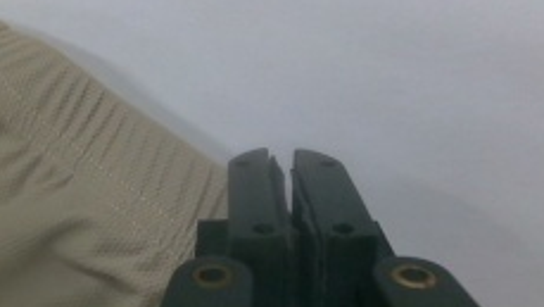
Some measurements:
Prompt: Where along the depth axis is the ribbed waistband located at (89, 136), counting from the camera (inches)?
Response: approximately 5.5 inches

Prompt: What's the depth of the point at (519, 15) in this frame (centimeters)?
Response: approximately 15.6 centimeters

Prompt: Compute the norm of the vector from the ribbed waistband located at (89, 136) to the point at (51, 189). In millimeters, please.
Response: approximately 18 millimeters

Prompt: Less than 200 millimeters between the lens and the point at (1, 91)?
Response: yes

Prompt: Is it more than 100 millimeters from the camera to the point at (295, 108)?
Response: yes

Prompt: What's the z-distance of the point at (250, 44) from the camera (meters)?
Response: approximately 0.160 meters

